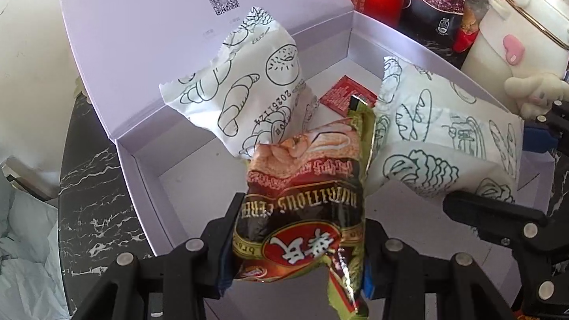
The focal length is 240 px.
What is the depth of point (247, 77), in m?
0.12
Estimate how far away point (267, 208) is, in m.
0.08
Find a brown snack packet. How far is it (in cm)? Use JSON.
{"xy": [301, 218], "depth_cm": 7.6}
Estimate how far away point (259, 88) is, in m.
0.12
